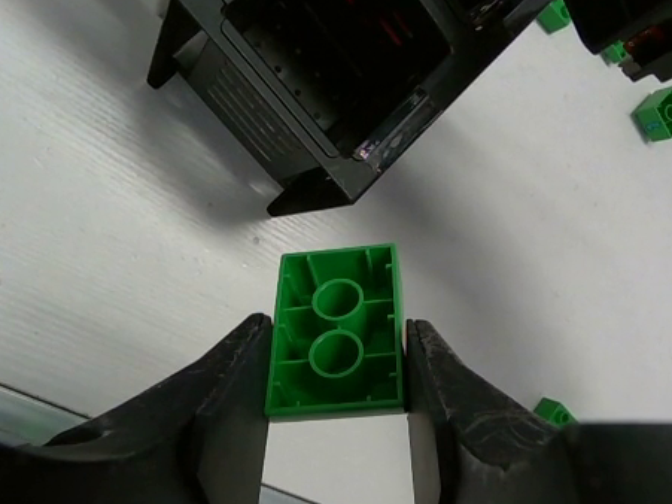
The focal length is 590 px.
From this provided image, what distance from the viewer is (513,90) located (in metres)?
0.437

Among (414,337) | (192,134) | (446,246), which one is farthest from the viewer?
(446,246)

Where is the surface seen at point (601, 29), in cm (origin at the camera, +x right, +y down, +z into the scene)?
(10.4, -8.7, 22.4)

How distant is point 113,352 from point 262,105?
0.566 feet

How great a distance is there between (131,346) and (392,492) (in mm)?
203

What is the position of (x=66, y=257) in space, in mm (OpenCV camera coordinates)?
(-148, 3, 328)

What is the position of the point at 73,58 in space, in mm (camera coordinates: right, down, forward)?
(-144, -106, 329)

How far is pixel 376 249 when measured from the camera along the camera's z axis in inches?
6.09

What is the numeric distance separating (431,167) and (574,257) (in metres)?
0.147

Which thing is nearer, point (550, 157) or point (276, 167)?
point (276, 167)

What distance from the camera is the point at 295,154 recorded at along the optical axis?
11.06 inches

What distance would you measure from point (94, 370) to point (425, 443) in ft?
0.930

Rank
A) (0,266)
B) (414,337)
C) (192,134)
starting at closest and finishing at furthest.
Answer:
(414,337) → (0,266) → (192,134)

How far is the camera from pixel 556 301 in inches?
17.86

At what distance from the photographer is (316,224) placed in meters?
0.381

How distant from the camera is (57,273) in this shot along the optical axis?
32.6 centimetres

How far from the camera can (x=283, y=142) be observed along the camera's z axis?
0.912 ft

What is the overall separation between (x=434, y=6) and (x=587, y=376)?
1.103 ft

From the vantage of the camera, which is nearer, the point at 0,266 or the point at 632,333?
the point at 0,266

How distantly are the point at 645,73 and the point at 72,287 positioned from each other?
30.1 centimetres

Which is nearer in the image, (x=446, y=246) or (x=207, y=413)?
(x=207, y=413)

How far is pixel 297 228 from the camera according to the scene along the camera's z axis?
0.376m

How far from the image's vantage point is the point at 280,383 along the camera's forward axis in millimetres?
138
